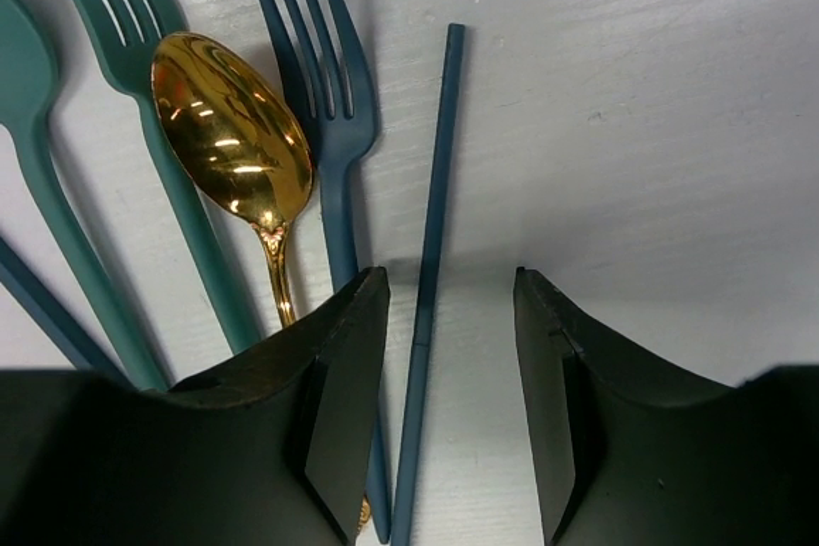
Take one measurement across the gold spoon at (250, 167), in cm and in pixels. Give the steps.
Physical span ≈ 2.8 cm
Edges: (205, 195), (304, 134)
Apparent span = √((304 - 205)² + (195 - 134)²) = 116 px
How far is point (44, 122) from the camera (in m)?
0.15
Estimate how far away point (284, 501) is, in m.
0.07
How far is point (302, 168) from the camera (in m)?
0.13
